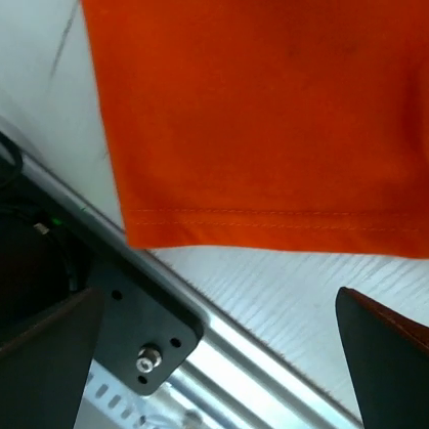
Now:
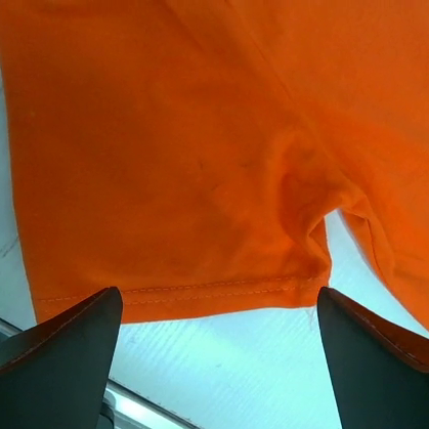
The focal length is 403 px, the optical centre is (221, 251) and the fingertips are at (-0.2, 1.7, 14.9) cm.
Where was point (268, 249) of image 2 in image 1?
[381, 171]
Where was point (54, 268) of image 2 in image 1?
[139, 179]
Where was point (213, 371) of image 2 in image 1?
[310, 310]
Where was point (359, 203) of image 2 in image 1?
out of view
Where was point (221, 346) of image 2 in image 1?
[321, 283]
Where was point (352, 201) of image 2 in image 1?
out of view
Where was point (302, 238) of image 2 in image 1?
out of view
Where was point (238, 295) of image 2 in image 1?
[339, 230]
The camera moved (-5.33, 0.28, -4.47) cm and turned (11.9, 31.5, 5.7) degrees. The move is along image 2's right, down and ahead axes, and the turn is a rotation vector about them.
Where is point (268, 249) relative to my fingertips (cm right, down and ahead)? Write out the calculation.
Same point in image 1: (381, 171)
Lens distortion: small
Corrected for the turn = (381, 171) rotated by (-11.9, -31.5, -5.7) degrees = (146, 256)
Parallax in x = 146 − 268 = -122 px
Pixels from centre = 146 − 221 = -75 px
Depth = (focal length × move right − pixels from centre × move ahead) ÷ parallax = (403 × (-5.33) − (-75) × (-4.47)) ÷ (-122) = (-2147.99 − 335.25) ÷ (-122) = -2483.24 ÷ (-122) = 20.4 cm
Right of the camera = (x − centre x) × depth ÷ focal length = (268 − 221) × 20.4 ÷ 403 = 2.4 cm
Down from the camera = (y − centre y) × depth ÷ focal length = (249 − 251) × 20.4 ÷ 403 = -0.1 cm
From the fingertips = (right, down, depth) − fingertips = (2.4, -0.1, 20.4) − (-0.2, 1.7, 14.9) = (2.6, -1.8, 5.5) cm
Is that point where the fingertips would close? no
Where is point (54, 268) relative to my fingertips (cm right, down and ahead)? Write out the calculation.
Same point in image 1: (139, 179)
Lens distortion: small
Corrected for the turn = (139, 179) rotated by (-11.9, -31.5, -5.7) degrees = (-156, 281)
Parallax in x = -156 − 54 = -210 px
Pixels from centre = -156 − 221 = -377 px
Depth = (focal length × move right − pixels from centre × move ahead) ÷ parallax = (403 × (-5.33) − (-377) × (-4.47)) ÷ (-210) = (-2147.99 − 1685.19) ÷ (-210) = -3833.18 ÷ (-210) = 18.3 cm
Right of the camera = (x − centre x) × depth ÷ focal length = (54 − 221) × 18.3 ÷ 403 = -7.6 cm
Down from the camera = (y − centre y) × depth ÷ focal length = (268 − 251) × 18.3 ÷ 403 = 0.8 cm
From the fingertips = (right, down, depth) − fingertips = (-7.6, 0.8, 18.3) − (-0.2, 1.7, 14.9) = (-7.4, -0.9, 3.4) cm
Is that point where the fingertips would close? no
